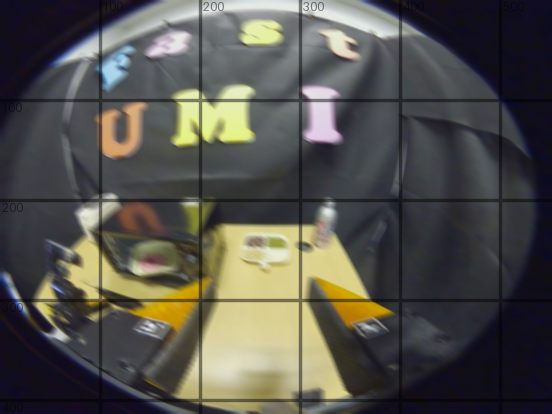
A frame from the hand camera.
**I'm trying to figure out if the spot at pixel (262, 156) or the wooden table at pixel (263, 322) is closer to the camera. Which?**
the wooden table at pixel (263, 322)

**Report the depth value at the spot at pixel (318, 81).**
0.632 m

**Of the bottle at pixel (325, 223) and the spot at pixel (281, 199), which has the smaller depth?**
the bottle at pixel (325, 223)

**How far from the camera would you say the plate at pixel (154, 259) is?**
0.408 m

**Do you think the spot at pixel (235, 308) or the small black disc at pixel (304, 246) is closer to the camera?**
the spot at pixel (235, 308)

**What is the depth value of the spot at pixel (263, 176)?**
0.784 m

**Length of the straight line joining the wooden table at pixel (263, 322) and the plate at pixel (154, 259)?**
0.344 m

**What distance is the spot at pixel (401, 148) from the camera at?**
0.760 m

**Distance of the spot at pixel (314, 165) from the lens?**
0.785 m

